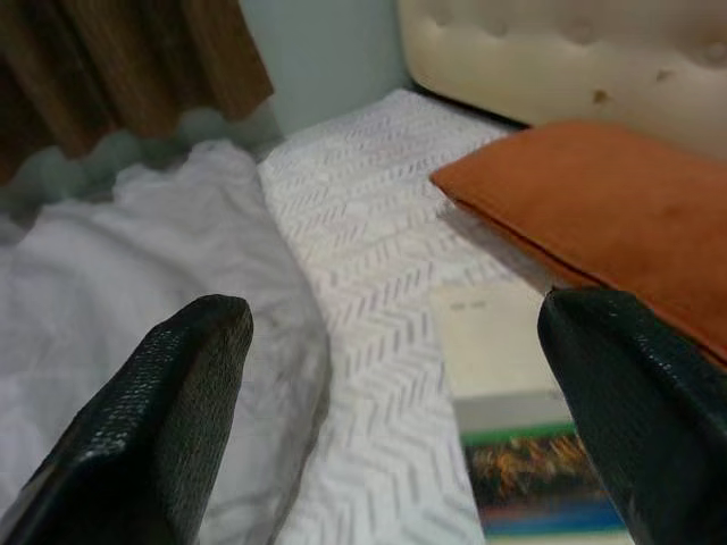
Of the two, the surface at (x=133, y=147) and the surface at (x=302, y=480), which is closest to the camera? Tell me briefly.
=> Going with the surface at (x=302, y=480).
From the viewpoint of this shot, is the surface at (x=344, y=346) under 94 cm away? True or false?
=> true
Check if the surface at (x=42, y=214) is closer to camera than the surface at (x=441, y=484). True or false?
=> false
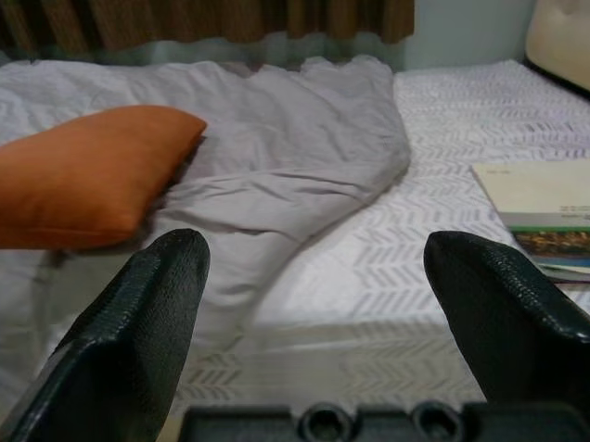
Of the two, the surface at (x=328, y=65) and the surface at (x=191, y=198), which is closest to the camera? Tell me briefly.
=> Going with the surface at (x=191, y=198).
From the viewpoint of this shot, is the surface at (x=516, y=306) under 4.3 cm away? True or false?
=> false
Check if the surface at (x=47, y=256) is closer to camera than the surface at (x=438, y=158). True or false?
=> true
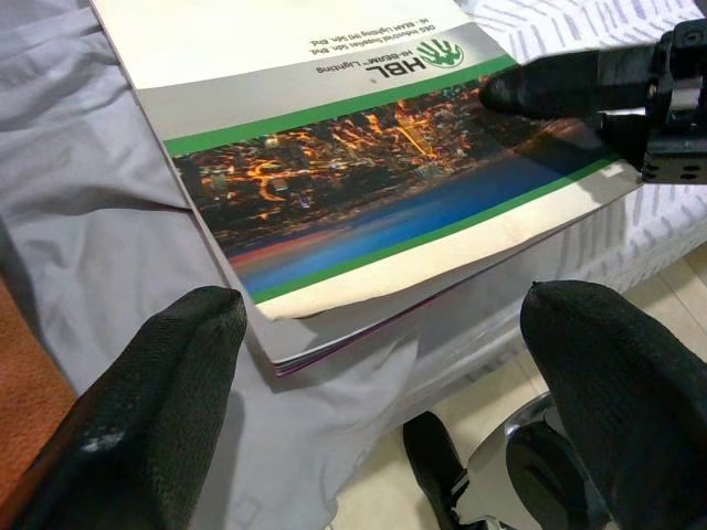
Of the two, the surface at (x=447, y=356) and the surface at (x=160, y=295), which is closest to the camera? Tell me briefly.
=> Going with the surface at (x=160, y=295).
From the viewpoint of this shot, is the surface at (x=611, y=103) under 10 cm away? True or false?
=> false
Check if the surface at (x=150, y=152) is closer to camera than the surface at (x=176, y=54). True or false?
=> true
